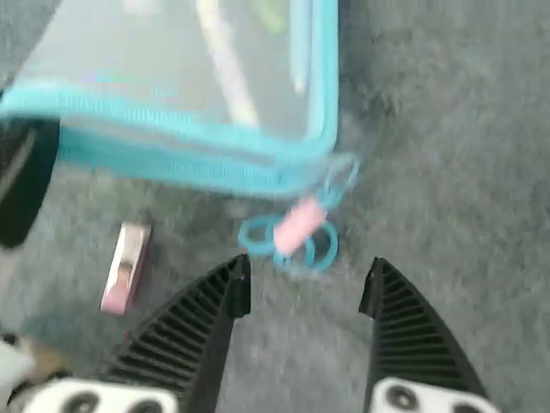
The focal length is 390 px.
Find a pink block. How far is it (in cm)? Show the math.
Position in the image: (123, 269)
Edge pixels: (114, 313), (137, 224)
Span in the image = sqrt((137 - 114)**2 + (313 - 224)**2) = 92 px
True span ~ 6.0 cm
Depth = focal length * true span / span in the image = 390 * 6.0 / 92 = 25.4 cm
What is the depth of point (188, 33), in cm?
18.3
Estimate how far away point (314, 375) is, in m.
0.269
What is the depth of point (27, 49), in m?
0.242
